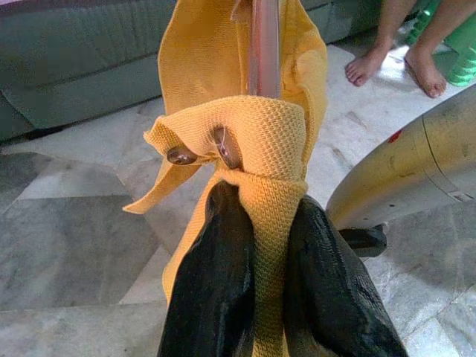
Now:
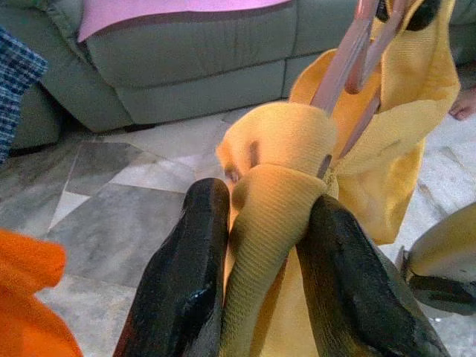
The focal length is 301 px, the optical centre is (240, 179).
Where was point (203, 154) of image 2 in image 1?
[123, 151]
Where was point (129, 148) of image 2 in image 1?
[36, 157]
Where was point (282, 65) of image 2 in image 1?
hidden
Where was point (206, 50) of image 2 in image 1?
[103, 40]
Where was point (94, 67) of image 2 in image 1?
out of view
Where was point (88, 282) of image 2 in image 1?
[9, 314]
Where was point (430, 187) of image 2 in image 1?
[342, 150]
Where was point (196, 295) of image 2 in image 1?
on the gripper
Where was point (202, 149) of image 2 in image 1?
[120, 147]
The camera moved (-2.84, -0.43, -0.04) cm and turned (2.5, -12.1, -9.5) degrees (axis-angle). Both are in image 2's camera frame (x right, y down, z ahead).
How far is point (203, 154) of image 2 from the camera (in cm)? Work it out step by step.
Match in image 1: (123, 151)
Lens distortion: small
Without the rotation = (123, 151) rotated by (-2.5, 12.1, 9.5) degrees = (196, 153)
Shift in x = 196 − 203 = -7 px, too small to triangulate
Depth ≈ 103.1 cm
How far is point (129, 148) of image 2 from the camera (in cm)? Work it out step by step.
Match in image 1: (36, 157)
Lens distortion: small
Without the rotation = (36, 157) rotated by (-2.5, 12.1, 9.5) degrees = (123, 147)
Shift in x = 123 − 129 = -6 px, too small to triangulate
Depth ≈ 105.9 cm
